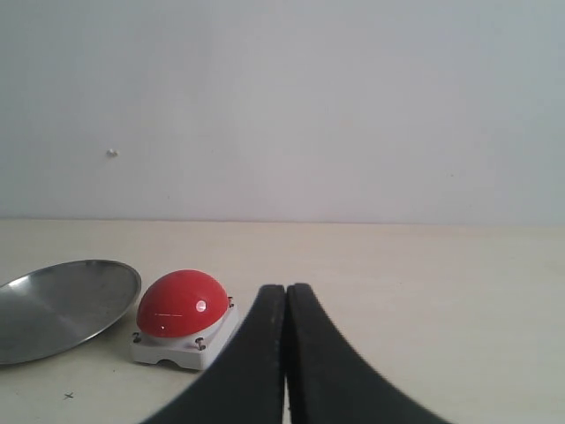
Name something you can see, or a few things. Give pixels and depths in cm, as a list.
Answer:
- red button (182, 306): 42.1 cm

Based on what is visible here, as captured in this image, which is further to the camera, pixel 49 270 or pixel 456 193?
pixel 456 193

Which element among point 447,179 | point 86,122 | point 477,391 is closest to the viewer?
point 477,391

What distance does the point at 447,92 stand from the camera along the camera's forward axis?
611 millimetres

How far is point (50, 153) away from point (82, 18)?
241mm

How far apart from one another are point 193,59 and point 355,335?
1.487 feet

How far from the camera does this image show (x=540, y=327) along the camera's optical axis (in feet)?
1.467

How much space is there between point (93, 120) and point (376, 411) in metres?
0.754

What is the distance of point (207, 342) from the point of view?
0.413 meters

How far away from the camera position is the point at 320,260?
0.603 metres

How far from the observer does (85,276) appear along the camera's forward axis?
582mm

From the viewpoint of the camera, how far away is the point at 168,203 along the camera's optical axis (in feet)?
2.506

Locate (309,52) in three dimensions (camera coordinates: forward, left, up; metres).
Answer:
(0.622, -0.041, 0.203)

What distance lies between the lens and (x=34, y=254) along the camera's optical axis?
68.3 cm

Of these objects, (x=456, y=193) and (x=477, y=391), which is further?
(x=456, y=193)

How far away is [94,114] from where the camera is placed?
72.2 centimetres

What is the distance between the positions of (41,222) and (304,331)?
84.3cm

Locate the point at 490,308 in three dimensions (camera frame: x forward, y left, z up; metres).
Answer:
(0.481, -0.229, -0.124)
